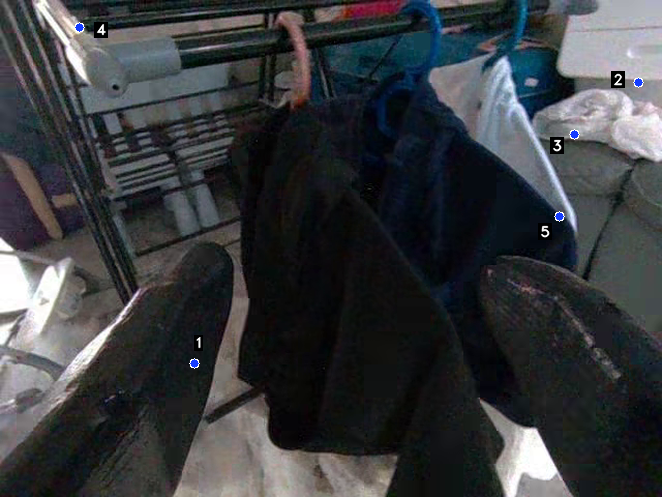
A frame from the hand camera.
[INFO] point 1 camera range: 7 cm
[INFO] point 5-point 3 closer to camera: Point 5
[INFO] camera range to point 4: 24 cm
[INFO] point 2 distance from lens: 79 cm
